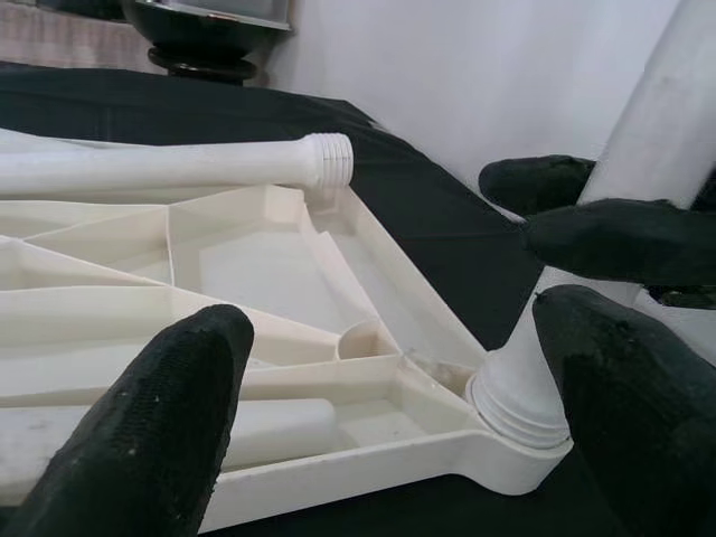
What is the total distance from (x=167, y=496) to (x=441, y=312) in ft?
0.80

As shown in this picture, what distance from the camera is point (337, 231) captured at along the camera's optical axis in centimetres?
40.7

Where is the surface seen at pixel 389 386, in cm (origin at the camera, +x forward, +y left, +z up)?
(25.2, -1.7, -6.5)

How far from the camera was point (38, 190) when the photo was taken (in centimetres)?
31.5

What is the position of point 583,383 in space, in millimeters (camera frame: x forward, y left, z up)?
(78, -39, -20)

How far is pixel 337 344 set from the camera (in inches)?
9.66

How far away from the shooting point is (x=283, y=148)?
398mm

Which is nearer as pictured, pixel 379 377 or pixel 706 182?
pixel 706 182

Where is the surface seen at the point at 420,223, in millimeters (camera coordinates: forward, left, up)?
(494, -67, 50)

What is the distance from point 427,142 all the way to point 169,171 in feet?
1.59

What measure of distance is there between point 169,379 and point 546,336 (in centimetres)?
7.2

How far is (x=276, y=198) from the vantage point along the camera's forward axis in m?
0.41

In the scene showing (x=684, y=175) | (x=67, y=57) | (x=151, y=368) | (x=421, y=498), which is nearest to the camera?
(x=151, y=368)

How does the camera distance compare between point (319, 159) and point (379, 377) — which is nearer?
point (379, 377)

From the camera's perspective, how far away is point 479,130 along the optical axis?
2.105ft

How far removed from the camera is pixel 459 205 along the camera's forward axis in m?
0.57

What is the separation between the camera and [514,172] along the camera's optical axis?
0.20 meters

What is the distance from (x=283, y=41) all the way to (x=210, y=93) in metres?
0.44

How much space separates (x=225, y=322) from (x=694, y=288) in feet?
0.55

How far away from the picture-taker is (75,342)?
0.24m

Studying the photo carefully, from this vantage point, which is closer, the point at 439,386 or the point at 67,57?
the point at 439,386

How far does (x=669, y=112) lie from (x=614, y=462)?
137 mm

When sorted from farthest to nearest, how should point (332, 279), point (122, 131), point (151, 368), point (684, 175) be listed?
point (122, 131)
point (332, 279)
point (684, 175)
point (151, 368)
